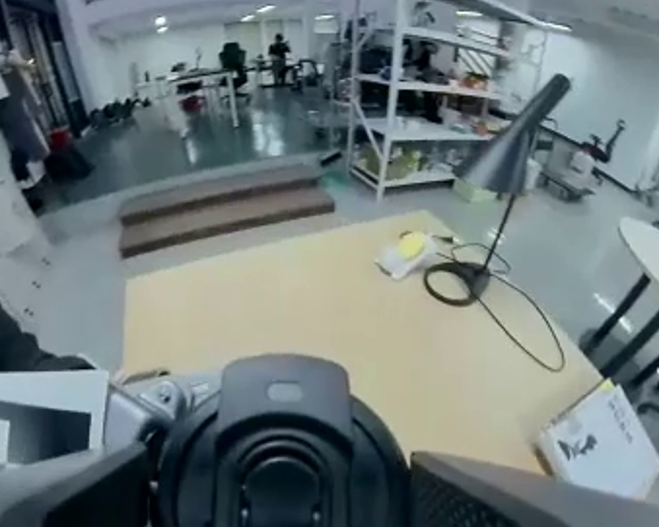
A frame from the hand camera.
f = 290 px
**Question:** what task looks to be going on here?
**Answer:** unclear, nothing visibly being handled

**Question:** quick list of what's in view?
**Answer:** A light wood-look table with a black lamp and cable, a white and yellow item, a white box, brown steps, white shelving, and desks in the background.

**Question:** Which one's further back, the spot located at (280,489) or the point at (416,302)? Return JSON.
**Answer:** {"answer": "point at (416,302)"}

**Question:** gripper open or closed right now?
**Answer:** can't tell, jaw gap isn't clearly visible

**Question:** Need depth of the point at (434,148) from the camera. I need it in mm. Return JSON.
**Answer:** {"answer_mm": 2806}

